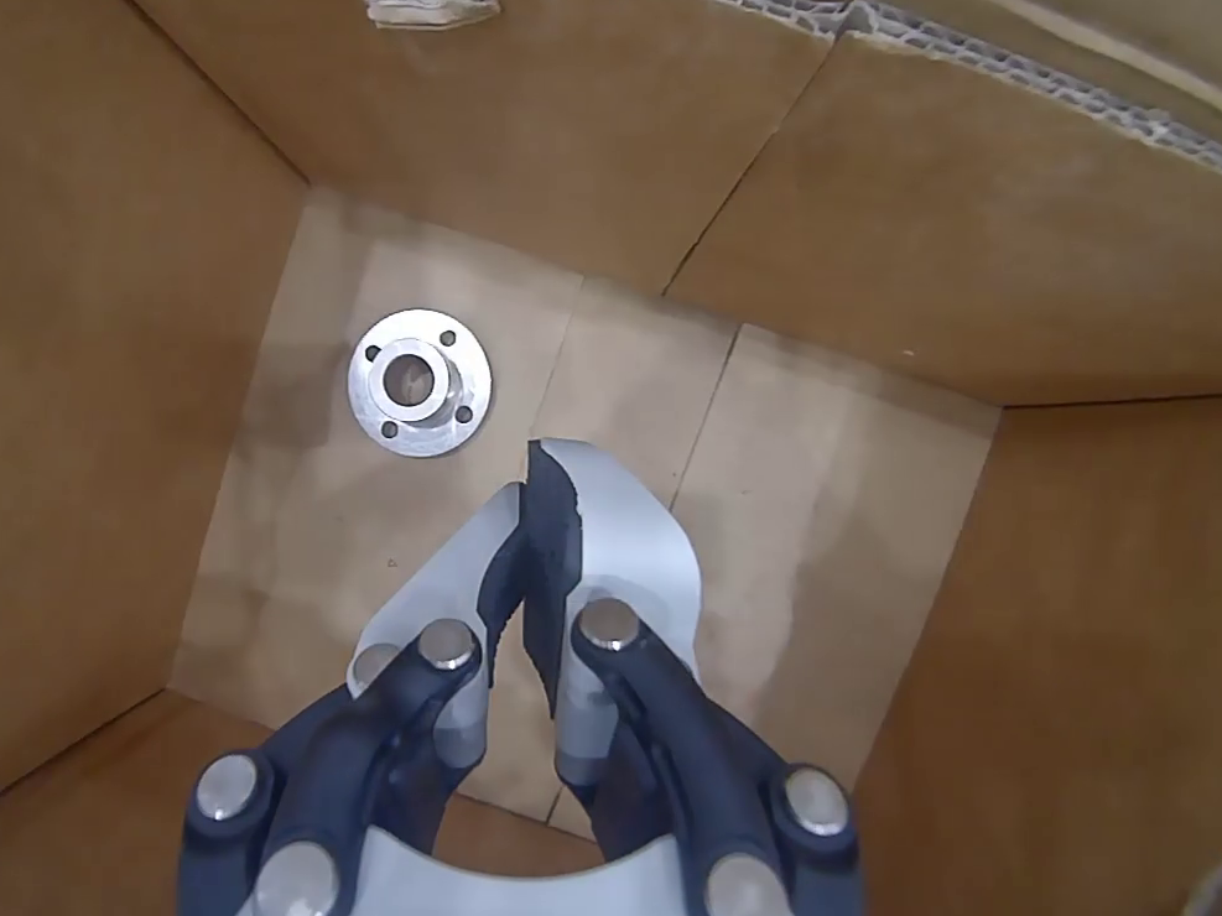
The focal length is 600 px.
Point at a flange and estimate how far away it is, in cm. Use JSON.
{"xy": [416, 375], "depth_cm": 22.9}
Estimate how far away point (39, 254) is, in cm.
13.2
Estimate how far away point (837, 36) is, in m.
0.075
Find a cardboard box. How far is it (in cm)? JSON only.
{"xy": [157, 130], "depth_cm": 14.9}
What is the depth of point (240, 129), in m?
0.178
